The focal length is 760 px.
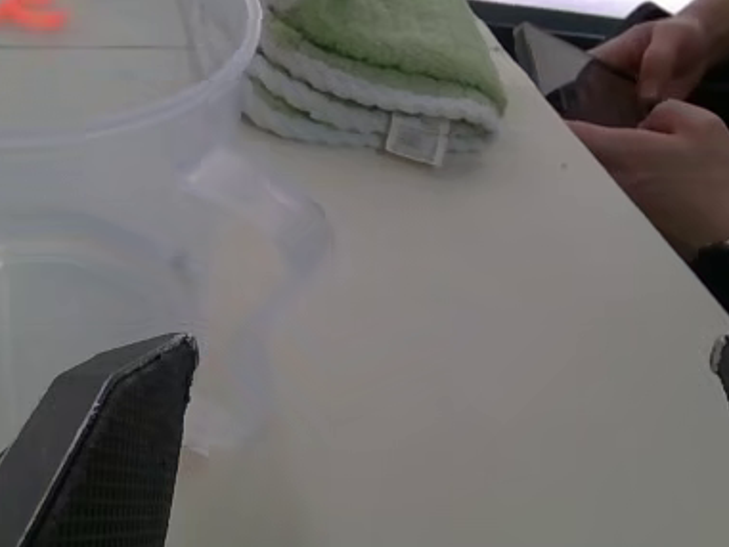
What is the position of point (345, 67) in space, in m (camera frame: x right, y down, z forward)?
(-0.008, -0.084, 0.311)

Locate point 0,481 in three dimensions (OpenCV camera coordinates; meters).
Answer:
(-0.030, 0.017, 0.060)

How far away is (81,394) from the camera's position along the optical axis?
2.80 inches

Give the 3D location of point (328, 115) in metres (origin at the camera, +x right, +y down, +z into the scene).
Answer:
(-0.015, -0.064, 0.309)

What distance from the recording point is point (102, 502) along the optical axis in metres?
0.065

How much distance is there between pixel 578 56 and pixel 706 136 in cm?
19.2

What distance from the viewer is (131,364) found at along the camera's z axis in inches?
3.08

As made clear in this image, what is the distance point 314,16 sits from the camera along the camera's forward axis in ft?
1.021

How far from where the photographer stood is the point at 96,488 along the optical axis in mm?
64

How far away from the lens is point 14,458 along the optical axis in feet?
0.206

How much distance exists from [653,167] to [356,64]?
0.273m

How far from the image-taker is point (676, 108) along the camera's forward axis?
54.1 centimetres

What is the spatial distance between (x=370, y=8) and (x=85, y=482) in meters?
0.308

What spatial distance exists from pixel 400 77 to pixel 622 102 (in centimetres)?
40.7

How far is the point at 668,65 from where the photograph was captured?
66.7cm

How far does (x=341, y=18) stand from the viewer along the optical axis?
1.054 feet
